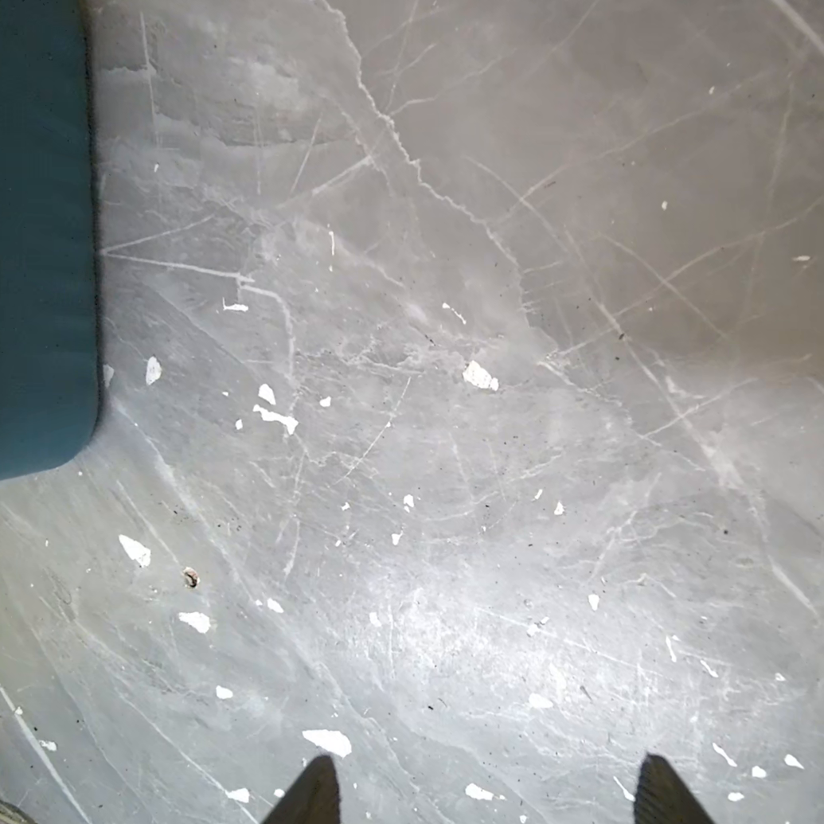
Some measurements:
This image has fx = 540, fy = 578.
(1) Would moving the gripper left take it toward the teal storage box near (6,51)? (Y/N)
Solution: Y
(2) Would going 37 cm forward take the gripper's fingertips beyond the teal storage box near (6,51)? (Y/N)
Solution: Y
(3) up or down in the image to move the gripper away from the teal storage box near (6,51)?
Solution: down
